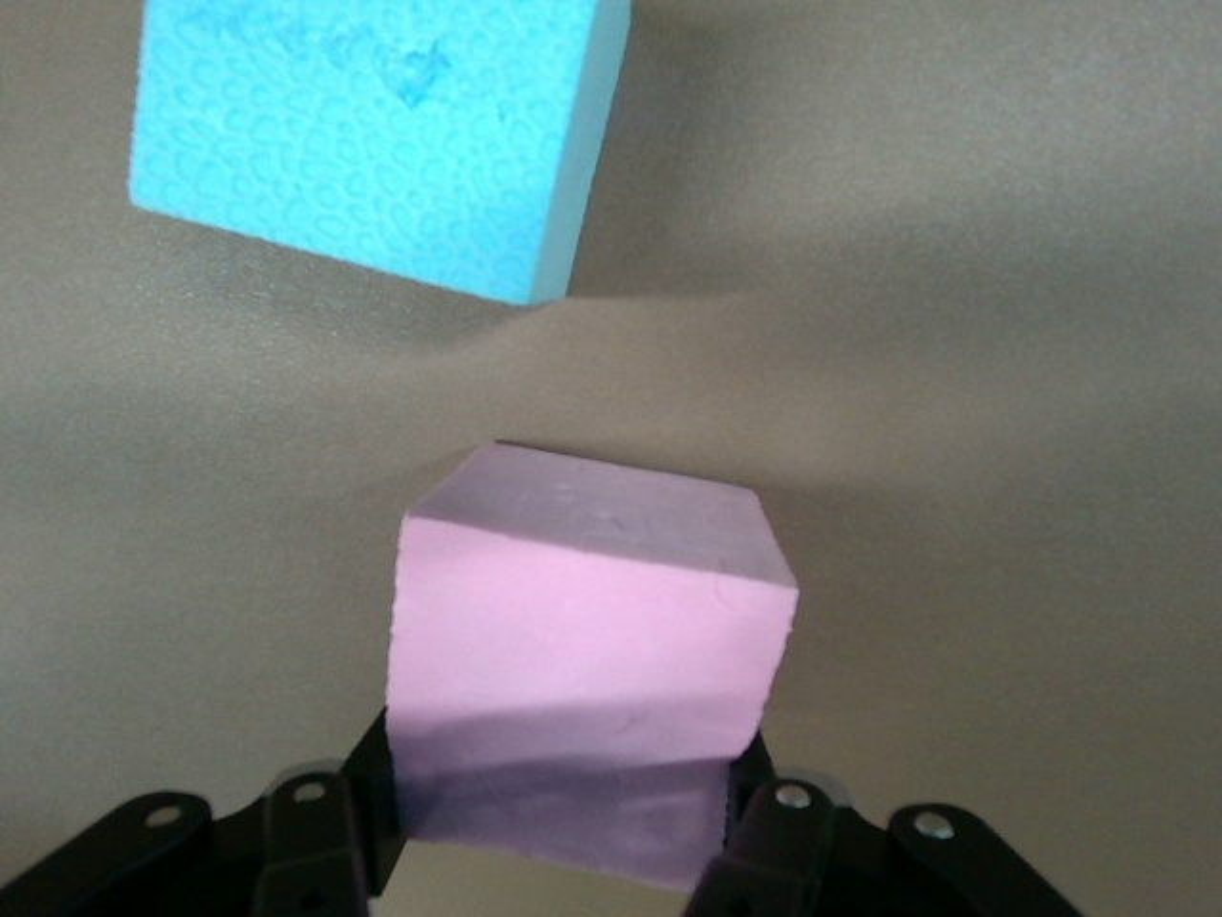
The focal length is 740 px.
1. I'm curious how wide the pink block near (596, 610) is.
approximately 62 mm
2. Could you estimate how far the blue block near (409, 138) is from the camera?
approximately 101 mm
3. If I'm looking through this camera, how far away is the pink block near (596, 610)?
approximately 120 mm
